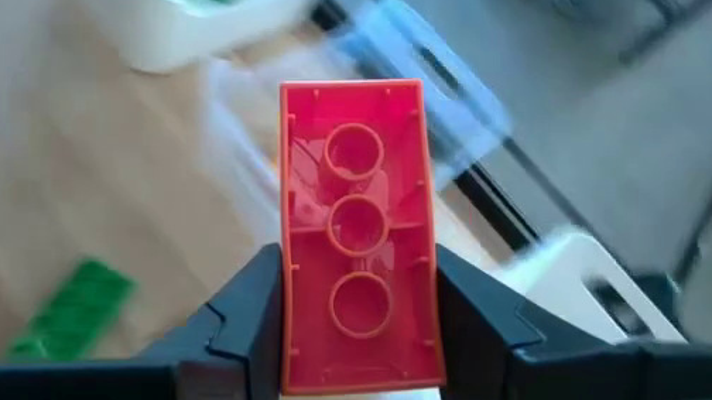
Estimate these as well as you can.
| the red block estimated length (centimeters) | 6.4 |
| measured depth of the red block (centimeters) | 9.5 |
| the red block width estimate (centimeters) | 3.1 |
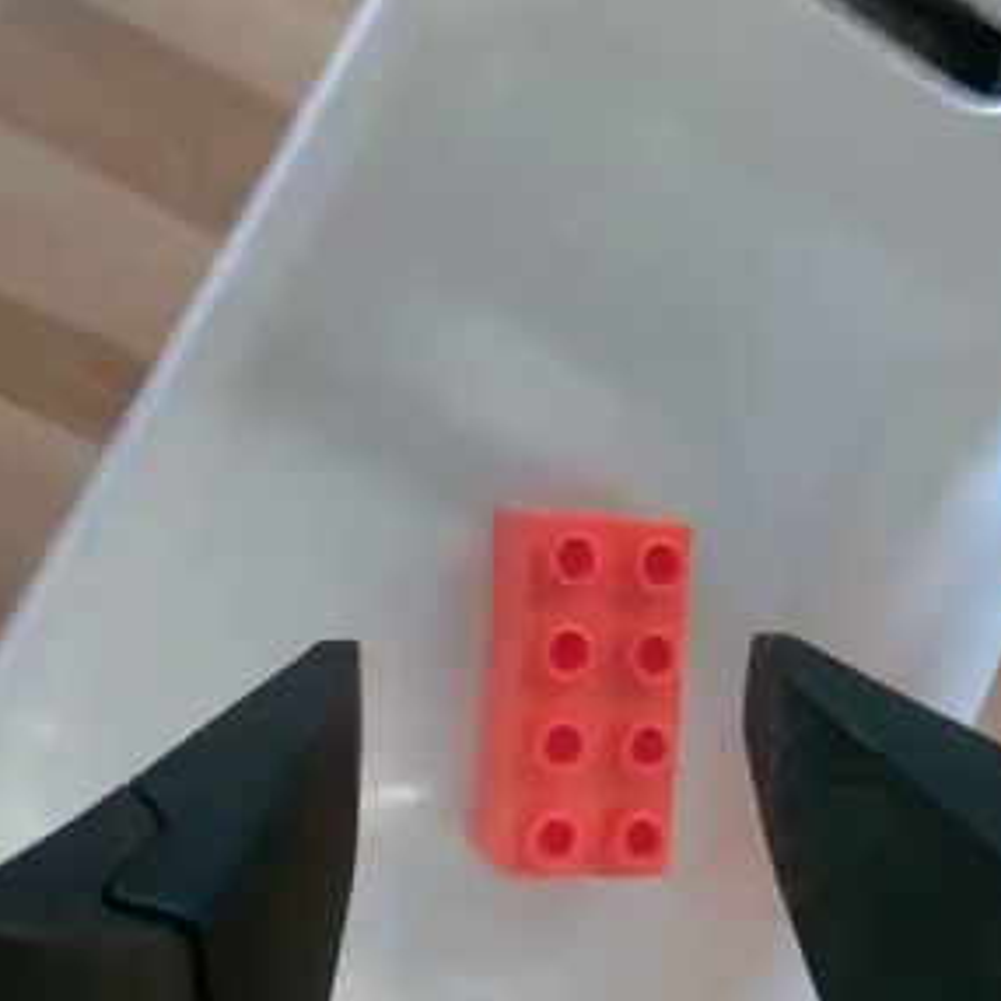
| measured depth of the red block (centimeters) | 19.9 |
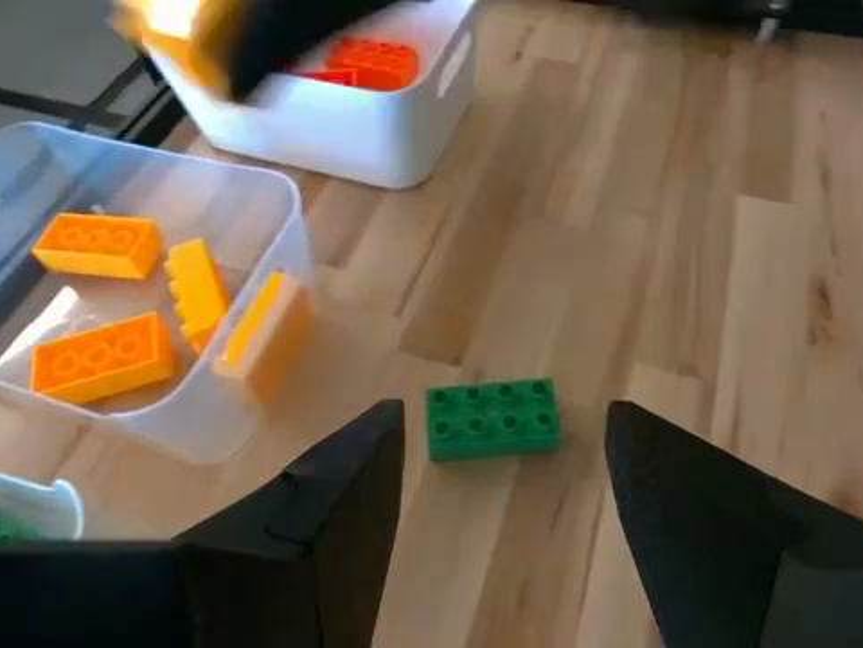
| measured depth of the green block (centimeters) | 28.2 |
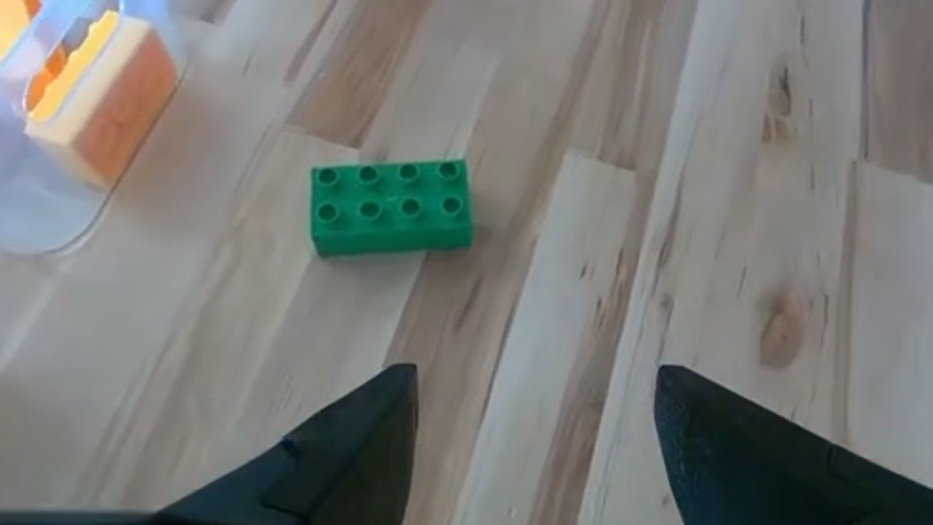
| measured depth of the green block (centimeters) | 24.8 |
